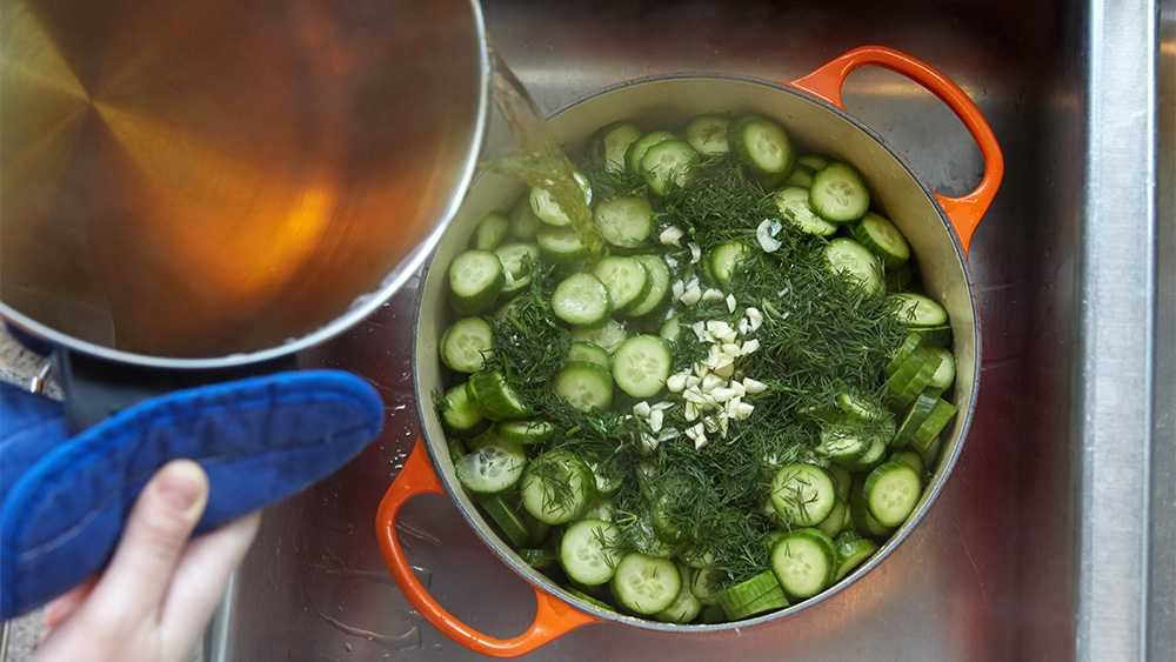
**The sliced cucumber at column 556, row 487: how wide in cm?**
approximately 3.8 cm

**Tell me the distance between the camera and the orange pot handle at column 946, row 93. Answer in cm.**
approximately 52.7 cm

